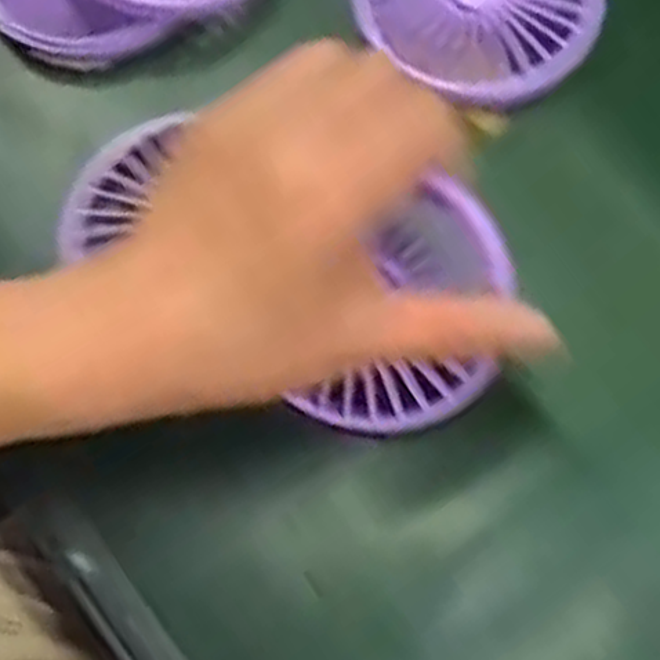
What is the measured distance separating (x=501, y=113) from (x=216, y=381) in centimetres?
15.8

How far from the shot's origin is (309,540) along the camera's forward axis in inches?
14.06

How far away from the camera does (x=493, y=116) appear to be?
0.393 meters

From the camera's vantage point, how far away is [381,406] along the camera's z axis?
342 mm

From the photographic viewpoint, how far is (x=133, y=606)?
344mm

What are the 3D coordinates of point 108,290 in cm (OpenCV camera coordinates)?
(-6.1, -1.1, 30.4)

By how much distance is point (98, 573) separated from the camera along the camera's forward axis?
0.346 m

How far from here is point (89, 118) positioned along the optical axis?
0.413 meters

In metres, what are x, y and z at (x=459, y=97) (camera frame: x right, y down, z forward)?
(0.046, -0.083, 0.386)

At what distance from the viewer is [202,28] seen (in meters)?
0.401

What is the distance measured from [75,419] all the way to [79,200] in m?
0.094

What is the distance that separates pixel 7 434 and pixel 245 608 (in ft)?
0.304

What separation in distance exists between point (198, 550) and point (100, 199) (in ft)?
0.407

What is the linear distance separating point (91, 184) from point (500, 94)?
148mm

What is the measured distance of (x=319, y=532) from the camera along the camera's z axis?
1.172 ft

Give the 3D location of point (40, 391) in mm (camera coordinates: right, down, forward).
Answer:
(-80, 17, 310)

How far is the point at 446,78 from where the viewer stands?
38.8 centimetres
